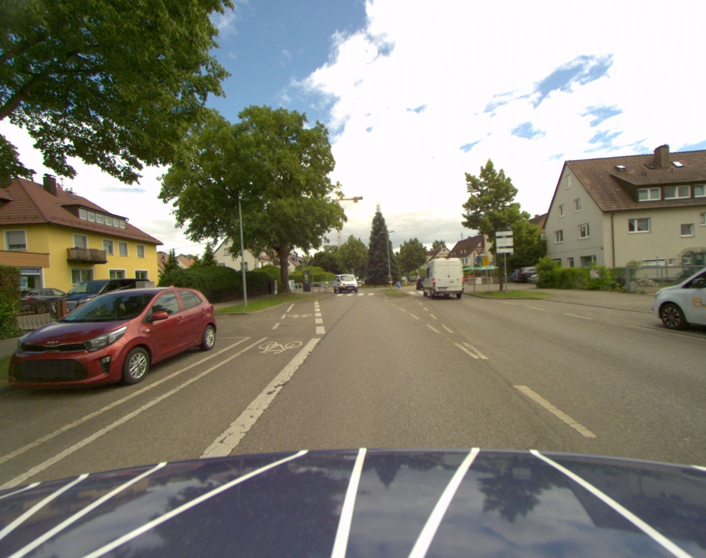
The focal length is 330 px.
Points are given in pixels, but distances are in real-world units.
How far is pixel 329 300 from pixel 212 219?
32.7ft

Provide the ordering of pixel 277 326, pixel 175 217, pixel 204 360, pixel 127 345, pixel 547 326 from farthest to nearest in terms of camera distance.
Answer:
pixel 175 217 → pixel 277 326 → pixel 547 326 → pixel 204 360 → pixel 127 345

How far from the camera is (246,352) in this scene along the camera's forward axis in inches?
314

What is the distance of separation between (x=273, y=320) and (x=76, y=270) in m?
24.6

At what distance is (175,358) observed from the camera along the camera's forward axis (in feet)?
20.9

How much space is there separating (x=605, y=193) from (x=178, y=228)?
36106 millimetres

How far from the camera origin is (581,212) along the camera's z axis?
32131 mm

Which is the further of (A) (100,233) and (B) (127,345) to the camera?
(A) (100,233)

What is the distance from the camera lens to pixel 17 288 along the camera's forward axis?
969 cm

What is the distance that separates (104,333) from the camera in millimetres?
5228

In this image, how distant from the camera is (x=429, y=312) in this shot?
14664 millimetres

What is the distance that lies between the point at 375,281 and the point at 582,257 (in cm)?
2582

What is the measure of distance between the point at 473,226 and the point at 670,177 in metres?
21.9

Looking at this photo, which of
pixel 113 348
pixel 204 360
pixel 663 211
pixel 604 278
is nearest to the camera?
pixel 113 348

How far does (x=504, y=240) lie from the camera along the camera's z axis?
67.4 feet

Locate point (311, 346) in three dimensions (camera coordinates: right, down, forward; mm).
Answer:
(-1039, 1687, 8396)

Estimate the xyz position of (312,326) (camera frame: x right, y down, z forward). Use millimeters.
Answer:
(-1411, 1683, 11709)

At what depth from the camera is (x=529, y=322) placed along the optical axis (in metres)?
10.9

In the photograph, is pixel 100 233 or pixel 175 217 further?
pixel 100 233

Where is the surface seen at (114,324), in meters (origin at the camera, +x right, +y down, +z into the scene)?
(-3.87, 0.75, 5.55)

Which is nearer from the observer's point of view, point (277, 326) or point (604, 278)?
point (277, 326)

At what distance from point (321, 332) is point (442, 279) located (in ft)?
38.8

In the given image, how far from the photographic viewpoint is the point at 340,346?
819cm
